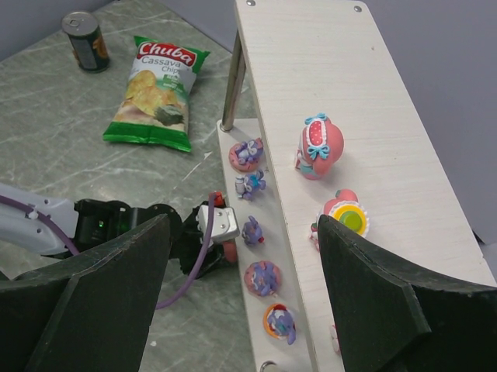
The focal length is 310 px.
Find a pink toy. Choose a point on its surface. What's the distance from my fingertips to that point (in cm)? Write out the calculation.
Where the fingertips would meet: at (243, 222), depth: about 14.9 cm
Pink toy: at (320, 150), depth: about 25.8 cm
Forward = object depth - fingertip depth = 25.8 - 14.9 = 10.9 cm
Right of the fingertips: about 6.1 cm
Down from the fingertips: about -4.7 cm
Distance = sqrt(forward^2 + right^2 + down^2) = sqrt(10.9^2 + 6.1^2 + (-4.7)^2) = 13.3 cm
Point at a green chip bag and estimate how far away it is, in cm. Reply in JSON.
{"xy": [152, 112], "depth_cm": 62.7}
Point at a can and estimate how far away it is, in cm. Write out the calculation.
Pixel: (80, 25)
Edge pixels: (73, 47), (101, 35)
Apparent size = sqrt((101 - 73)^2 + (47 - 35)^2) = 30 px
True size: about 6.6 cm
Depth = focal length * true size / apparent size = 310 * 6.6 / 30 = 68.2 cm
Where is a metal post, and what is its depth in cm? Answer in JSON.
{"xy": [237, 69], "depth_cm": 49.3}
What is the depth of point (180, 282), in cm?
56.7
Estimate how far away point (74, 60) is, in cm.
73.1
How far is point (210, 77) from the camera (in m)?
0.785
